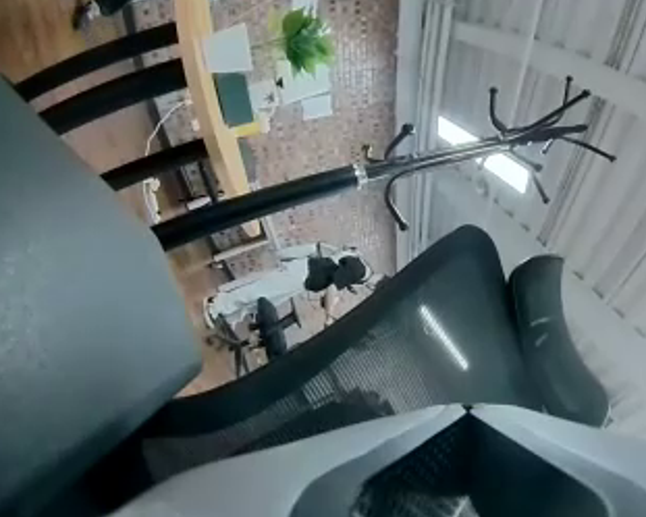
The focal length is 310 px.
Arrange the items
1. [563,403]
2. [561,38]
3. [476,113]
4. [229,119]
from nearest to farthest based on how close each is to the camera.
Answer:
[563,403] → [229,119] → [561,38] → [476,113]

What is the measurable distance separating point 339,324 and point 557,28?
2.59 m

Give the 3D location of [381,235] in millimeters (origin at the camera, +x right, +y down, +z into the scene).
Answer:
(776, -312, 4298)

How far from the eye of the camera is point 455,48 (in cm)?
246.4

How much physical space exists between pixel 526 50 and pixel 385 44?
152.4 cm

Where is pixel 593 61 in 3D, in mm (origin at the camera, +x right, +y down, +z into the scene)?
(1579, -1311, 1255)

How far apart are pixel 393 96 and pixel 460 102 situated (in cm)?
73.7

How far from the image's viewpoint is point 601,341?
1.80 metres

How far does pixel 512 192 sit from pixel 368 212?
188.2 cm

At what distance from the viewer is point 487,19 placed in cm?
206.9

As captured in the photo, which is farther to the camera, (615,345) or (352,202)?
(352,202)

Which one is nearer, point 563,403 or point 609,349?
point 563,403

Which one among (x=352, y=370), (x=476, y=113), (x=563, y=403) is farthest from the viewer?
(x=476, y=113)

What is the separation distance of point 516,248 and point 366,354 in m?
2.81

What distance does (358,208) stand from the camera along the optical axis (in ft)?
12.91

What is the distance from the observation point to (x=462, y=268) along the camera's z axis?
38.2 cm

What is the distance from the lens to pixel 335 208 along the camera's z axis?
386.7 centimetres

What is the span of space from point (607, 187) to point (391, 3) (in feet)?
8.47

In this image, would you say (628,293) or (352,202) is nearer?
(628,293)

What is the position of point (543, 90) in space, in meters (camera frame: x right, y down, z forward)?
(1.571, -1.337, 1.787)

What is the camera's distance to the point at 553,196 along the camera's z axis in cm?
205.6

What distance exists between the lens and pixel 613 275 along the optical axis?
1.67m

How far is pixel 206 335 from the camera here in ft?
8.90
